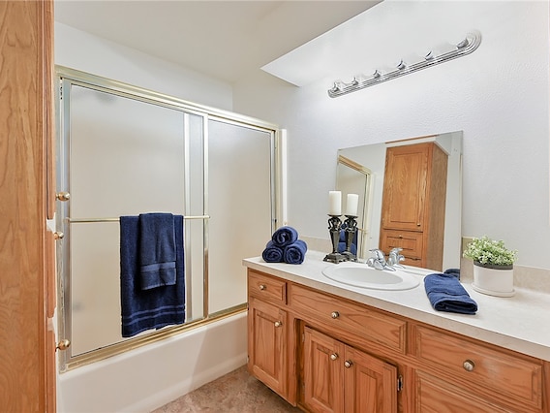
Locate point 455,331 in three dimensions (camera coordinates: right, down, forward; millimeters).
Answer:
(609, 419, 900)

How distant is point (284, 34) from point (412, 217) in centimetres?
141

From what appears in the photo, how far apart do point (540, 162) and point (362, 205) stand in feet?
2.94

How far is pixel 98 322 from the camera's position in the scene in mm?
1970

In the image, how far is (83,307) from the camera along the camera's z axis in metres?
1.99

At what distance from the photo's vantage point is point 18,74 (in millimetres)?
543

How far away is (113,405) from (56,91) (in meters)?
1.69

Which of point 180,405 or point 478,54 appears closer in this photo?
point 478,54

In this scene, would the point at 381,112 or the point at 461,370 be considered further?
the point at 381,112

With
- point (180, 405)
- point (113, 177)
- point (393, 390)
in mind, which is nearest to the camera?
point (393, 390)

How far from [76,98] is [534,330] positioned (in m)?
2.67

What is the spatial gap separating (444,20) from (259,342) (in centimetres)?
206

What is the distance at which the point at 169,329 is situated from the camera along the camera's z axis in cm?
183

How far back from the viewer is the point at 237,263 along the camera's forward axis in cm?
240

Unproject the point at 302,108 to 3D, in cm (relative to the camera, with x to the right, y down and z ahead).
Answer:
(23, -79, 219)

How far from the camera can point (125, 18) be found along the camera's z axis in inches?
72.3

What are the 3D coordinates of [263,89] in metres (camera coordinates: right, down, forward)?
(-0.09, -1.05, 2.47)

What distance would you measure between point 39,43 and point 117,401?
1793 millimetres

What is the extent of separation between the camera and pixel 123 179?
2.18 metres

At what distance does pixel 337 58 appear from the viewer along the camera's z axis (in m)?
1.79

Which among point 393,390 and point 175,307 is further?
point 175,307

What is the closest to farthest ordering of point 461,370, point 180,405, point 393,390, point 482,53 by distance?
point 461,370 < point 393,390 < point 482,53 < point 180,405

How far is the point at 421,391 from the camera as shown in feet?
3.31
